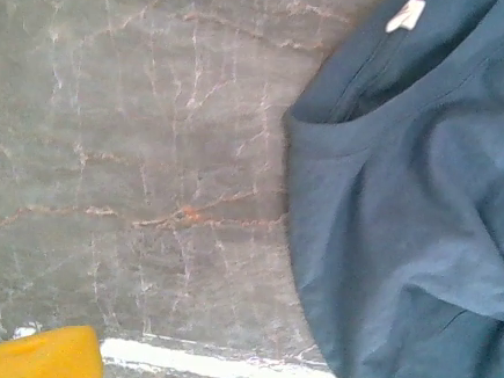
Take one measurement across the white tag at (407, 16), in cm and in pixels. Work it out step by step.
Physical size ≈ 2.0 cm
Endpoints: (395, 30), (423, 0)
Size in pixels = √((423 - 395)² + (30 - 0)²) = 41 px
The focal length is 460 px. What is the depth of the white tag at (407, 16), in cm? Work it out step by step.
Distance from the camera = focal length · physical size / size in pixels = 460 · 2.0 / 41 = 22.4 cm
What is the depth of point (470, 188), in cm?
25.2
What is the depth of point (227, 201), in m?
0.235
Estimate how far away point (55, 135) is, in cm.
21.5
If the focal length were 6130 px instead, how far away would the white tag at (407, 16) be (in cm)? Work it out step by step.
Distance from the camera = focal length · physical size / size in pixels = 6130 · 2.0 / 41 = 299.0 cm
